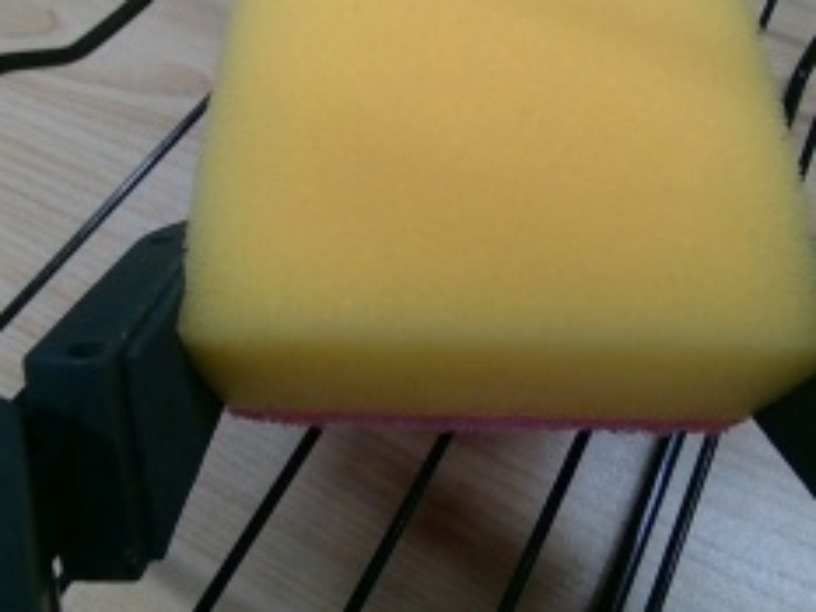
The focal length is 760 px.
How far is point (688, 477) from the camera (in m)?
0.145
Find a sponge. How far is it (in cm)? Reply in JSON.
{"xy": [506, 250], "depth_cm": 7.7}
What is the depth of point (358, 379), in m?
0.077
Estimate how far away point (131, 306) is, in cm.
7.4
